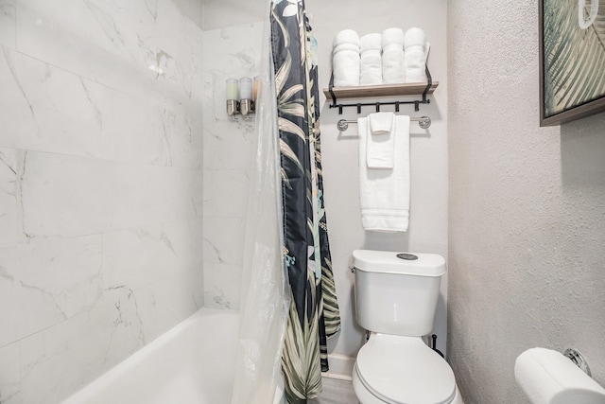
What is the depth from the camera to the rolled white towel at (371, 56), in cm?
156.1
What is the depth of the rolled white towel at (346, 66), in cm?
158.2
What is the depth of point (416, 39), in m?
1.511
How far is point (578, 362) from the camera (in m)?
0.612
